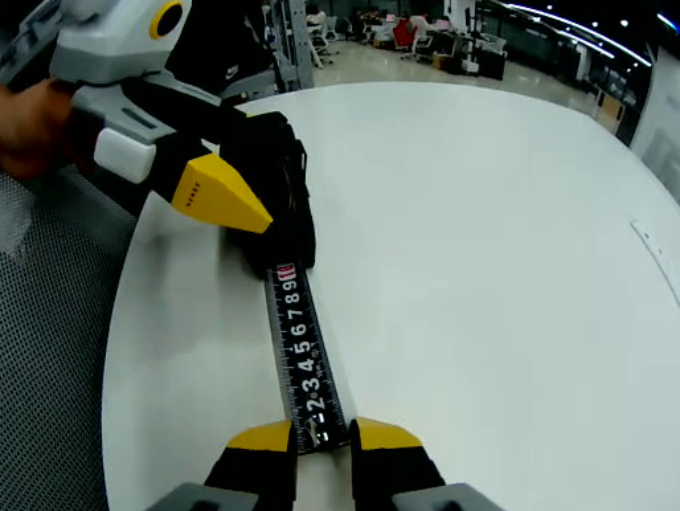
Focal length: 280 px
Along the optical axis, the spot at [529, 175] is offset behind the spot at [528, 387] by 14 cm.
The estimated distance from the spot at [240, 396] to the spot at [336, 399] is 5 cm.
Between the spot at [240, 396] and the spot at [405, 195], the one that comes first in depth is the spot at [240, 396].
